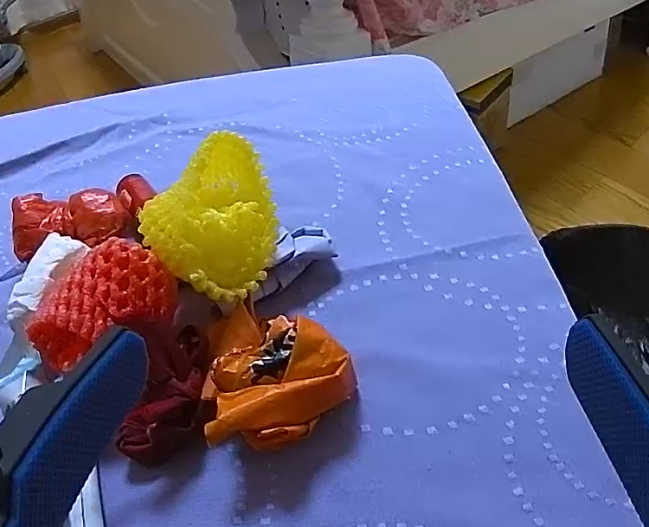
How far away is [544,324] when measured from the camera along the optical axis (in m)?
0.238

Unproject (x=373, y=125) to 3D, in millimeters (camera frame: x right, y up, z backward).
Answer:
(36, 100, -377)

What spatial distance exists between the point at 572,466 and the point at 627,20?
7.300 ft

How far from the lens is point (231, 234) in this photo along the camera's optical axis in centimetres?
22.3

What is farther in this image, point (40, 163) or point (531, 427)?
point (40, 163)

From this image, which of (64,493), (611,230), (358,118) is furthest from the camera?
(611,230)

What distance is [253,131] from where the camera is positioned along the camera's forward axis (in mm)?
391

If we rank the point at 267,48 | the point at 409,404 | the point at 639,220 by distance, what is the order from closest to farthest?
the point at 409,404 < the point at 267,48 < the point at 639,220

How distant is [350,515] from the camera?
19.1cm

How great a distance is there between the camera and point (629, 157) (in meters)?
1.276

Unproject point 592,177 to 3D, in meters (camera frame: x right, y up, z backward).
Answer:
(0.688, 0.203, -1.232)

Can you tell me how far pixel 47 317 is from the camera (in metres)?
0.206

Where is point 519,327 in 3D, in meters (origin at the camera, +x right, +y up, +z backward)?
(0.092, -0.032, -0.240)

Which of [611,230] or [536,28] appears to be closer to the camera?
[611,230]

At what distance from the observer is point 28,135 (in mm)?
434

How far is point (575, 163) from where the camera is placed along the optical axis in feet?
4.199

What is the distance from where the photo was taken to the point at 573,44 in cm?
138.1

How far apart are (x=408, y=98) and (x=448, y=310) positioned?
0.698ft

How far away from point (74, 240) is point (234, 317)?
13.0cm

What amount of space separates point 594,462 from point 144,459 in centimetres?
18.4

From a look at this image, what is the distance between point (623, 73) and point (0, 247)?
1.956 m

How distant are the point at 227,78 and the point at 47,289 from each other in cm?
29.2

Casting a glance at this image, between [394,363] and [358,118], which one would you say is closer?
[394,363]
